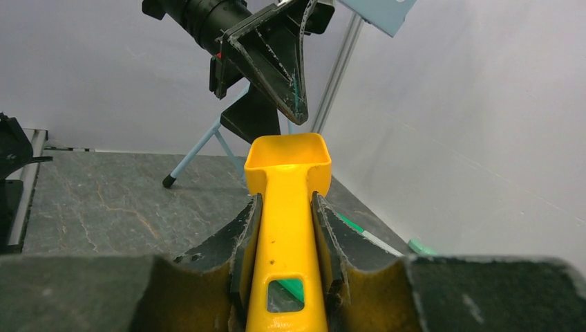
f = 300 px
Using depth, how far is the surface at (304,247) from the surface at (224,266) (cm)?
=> Roughly 5.0 centimetres.
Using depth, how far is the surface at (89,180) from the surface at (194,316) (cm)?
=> Roughly 61.9 centimetres.
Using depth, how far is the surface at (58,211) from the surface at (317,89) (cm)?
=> Roughly 72.8 centimetres.
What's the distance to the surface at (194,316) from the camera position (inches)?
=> That's 2.1 inches.
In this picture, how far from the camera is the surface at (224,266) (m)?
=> 0.066 metres from the camera.
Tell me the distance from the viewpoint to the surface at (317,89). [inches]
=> I'd say 37.2 inches.
